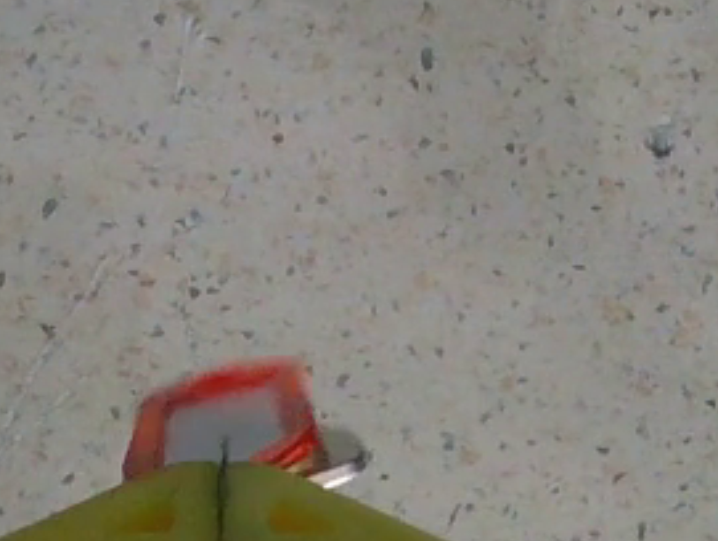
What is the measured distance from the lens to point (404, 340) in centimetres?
24.8

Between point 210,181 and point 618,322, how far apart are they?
0.106 metres

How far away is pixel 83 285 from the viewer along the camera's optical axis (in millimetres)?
224

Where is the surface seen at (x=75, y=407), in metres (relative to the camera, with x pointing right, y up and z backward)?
(-0.062, -0.030, -0.225)

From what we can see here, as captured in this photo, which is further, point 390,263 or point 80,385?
point 390,263

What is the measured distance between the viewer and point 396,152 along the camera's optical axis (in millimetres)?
245

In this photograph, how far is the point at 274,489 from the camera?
0.086 meters

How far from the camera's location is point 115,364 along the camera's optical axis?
0.745ft

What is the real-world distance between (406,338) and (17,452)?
9.2 centimetres

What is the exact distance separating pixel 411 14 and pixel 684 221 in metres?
0.086

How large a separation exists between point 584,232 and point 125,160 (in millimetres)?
112

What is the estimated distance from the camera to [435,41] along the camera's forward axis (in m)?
0.247

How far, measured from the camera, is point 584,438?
0.863 feet

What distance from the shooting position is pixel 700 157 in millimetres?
270

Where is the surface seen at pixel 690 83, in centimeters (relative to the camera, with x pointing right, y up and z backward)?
(8.2, 4.7, -26.8)

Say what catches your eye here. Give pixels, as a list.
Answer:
- red key (221, 417)

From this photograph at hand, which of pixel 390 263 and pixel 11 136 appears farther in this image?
pixel 390 263

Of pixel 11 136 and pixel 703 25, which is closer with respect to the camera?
pixel 11 136
